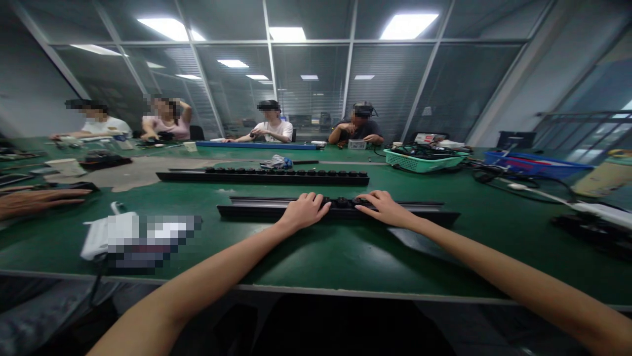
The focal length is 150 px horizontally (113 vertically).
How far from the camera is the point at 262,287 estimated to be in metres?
0.243

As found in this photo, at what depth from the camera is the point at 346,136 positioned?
1608mm

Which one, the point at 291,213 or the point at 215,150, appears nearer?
the point at 291,213

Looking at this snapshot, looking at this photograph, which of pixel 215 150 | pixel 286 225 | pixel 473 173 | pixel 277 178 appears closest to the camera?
pixel 286 225

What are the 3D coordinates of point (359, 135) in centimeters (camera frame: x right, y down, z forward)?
(45.2, -70.1, 170.1)

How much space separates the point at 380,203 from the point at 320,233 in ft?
0.544

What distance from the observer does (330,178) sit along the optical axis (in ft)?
2.118

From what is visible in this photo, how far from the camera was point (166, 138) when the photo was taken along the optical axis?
1.689 meters

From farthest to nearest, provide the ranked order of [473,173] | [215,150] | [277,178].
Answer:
[215,150] → [473,173] → [277,178]

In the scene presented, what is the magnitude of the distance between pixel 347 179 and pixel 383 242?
361 millimetres

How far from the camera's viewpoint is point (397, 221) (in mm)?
316

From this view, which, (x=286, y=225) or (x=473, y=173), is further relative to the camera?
(x=473, y=173)

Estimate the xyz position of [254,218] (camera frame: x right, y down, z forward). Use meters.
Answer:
(-0.173, 0.127, 0.419)

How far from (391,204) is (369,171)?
1.655ft

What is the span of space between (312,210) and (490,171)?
1.004 metres

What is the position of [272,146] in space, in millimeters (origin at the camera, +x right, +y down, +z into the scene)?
(-411, -432, 1383)

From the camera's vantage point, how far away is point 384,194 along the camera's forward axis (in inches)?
15.40

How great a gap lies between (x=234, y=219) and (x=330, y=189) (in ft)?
1.115

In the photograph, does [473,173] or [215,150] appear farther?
[215,150]

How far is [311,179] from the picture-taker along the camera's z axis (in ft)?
2.120

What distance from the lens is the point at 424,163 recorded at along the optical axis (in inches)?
30.26

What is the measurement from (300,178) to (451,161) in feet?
2.685

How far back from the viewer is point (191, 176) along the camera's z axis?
25.70 inches
